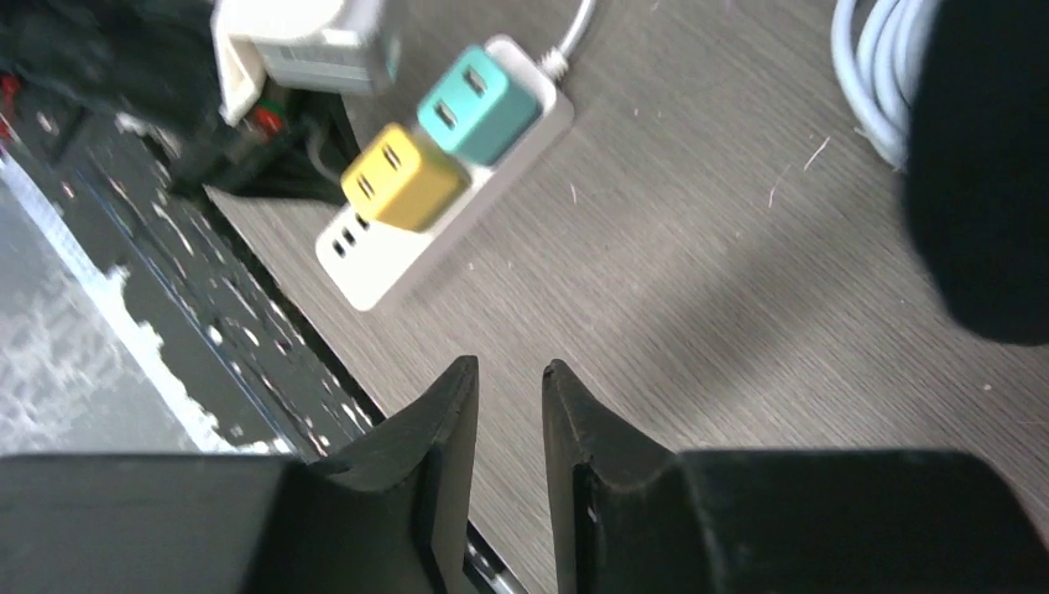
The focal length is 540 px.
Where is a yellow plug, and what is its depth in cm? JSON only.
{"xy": [402, 180], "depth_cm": 22.8}
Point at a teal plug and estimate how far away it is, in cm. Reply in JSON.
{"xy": [479, 110], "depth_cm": 22.4}
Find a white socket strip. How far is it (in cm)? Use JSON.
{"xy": [376, 259], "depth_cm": 29.1}
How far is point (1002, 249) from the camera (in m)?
0.210
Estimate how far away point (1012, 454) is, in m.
0.222
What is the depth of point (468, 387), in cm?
11.9
